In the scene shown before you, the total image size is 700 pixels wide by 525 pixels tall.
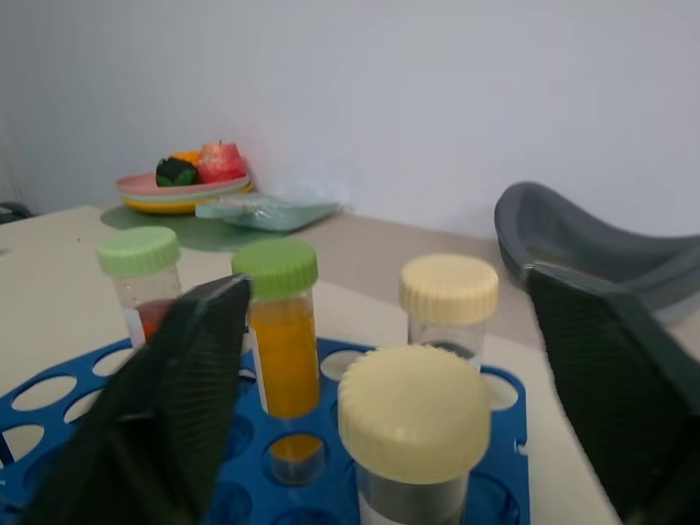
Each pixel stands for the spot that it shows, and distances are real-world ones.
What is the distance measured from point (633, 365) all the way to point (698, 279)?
0.293 m

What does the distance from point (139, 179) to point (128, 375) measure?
708 mm

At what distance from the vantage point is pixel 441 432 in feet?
0.262

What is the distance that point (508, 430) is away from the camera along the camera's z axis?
0.170 meters

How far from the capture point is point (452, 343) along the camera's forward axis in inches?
5.81

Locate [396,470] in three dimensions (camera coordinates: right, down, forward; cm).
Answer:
(1.0, 3.9, 8.1)

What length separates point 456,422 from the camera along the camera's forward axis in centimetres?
8.1

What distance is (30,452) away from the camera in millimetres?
169

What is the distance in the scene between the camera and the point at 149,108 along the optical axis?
808 mm

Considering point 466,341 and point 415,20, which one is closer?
point 466,341

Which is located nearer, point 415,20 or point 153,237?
point 153,237

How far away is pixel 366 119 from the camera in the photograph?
0.548m

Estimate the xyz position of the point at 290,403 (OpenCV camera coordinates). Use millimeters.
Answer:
(-23, 59, 183)

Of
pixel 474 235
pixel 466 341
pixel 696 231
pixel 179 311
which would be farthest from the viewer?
pixel 474 235

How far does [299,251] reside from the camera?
6.65 inches

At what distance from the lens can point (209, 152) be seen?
26.15 inches

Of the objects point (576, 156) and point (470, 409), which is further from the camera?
point (576, 156)

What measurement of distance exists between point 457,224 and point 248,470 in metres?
0.418

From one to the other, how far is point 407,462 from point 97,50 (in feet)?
3.322

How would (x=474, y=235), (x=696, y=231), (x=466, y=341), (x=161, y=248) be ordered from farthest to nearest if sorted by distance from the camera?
(x=474, y=235), (x=696, y=231), (x=161, y=248), (x=466, y=341)

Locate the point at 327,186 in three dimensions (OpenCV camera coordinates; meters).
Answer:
(-0.023, -0.112, 0.625)

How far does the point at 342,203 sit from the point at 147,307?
0.448 meters

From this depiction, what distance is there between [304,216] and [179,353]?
50.4cm
